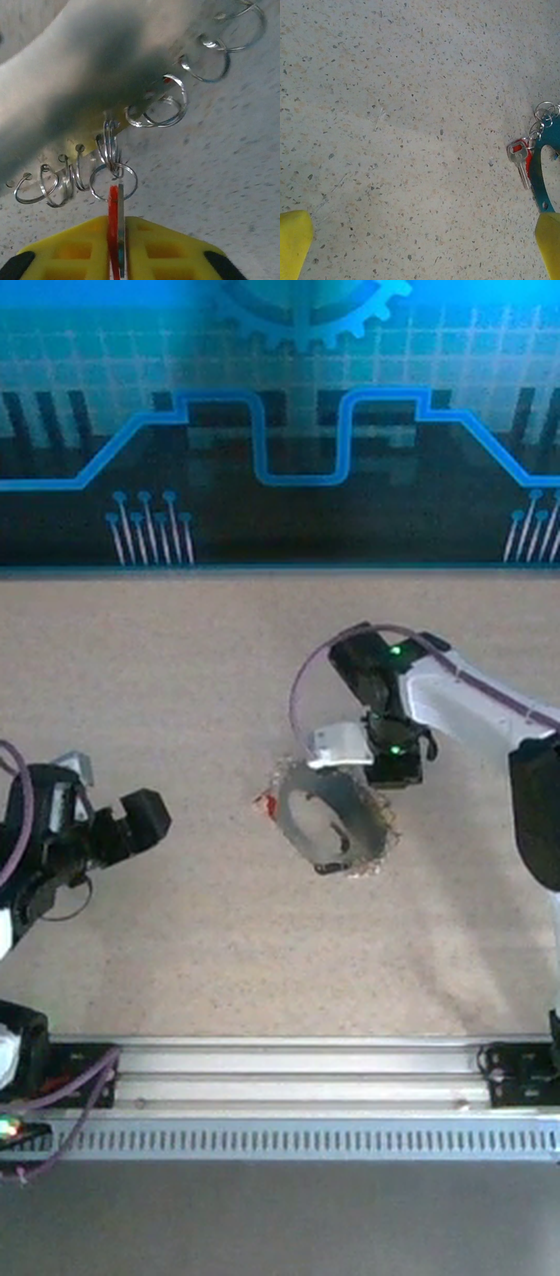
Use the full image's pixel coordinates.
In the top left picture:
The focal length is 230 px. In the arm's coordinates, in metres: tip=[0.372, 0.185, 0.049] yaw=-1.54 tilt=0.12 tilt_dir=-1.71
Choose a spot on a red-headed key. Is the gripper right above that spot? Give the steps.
Red-headed key: at (114, 209)
Where the gripper would land: (109, 174)
Gap right in the picture ≈ -0.002 m
Gap up in the picture ≈ 0.019 m, ignoring height (the point only appears below the landing spot because of the viewpoint)
Picture right, in the arm's axes = (cos(yaw), sin(yaw)) = (cos(-1.54), sin(-1.54)) = (0.031, -1.000)
Picture up, in the arm's axes = (-sin(yaw), cos(yaw)) = (1.000, 0.031)
Move = gap right * picture right + gap up * picture up = -0.002 * (0.031, -1.000) + 0.019 * (1.000, 0.031) = (0.019, 0.003) m
Target = tip + move = (0.372, 0.185) + (0.019, 0.003) = (0.391, 0.188) m
Distance to move = sqrt(0.019^2 + 0.003^2) = 0.019 m
Lined up (within 0.02 m)? 0.019 < 0.02, so yes
